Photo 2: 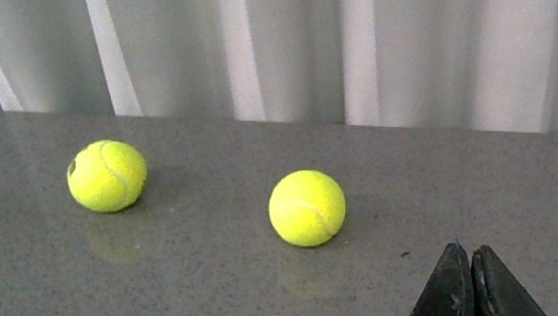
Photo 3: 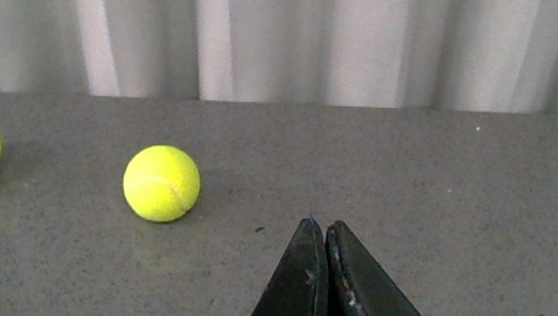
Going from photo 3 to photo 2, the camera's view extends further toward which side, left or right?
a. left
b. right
a.

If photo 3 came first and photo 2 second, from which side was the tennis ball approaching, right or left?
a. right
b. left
b.

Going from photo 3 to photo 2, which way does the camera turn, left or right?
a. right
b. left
b.

